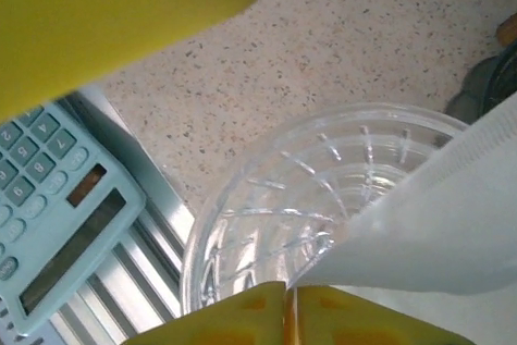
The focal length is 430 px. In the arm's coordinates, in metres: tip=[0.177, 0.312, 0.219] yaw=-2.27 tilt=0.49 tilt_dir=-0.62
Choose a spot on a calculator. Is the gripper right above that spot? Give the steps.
Calculator: pixel (36, 201)
Going straight down, the gripper lands at: (303, 200)
Offset right in the image ≈ -0.181 m
Offset up in the image ≈ 0.002 m
Image right, in the arm's axes = (cos(yaw), sin(yaw)) = (cos(-2.27), sin(-2.27)) = (-0.644, -0.765)
Image up, in the arm's axes = (-sin(yaw), cos(yaw)) = (0.765, -0.644)
Move = offset right × image right + offset up × image up = -0.181 × (-0.644, -0.765) + 0.002 × (0.765, -0.644) = (0.118, 0.137) m
New position = tip + move = (0.177, 0.312) + (0.118, 0.137) = (0.295, 0.449) m
Distance to move = √(0.118² + 0.137²) = 0.181 m
Lined up (within 0.02 m)? 0.181 ≥ 0.02, so no
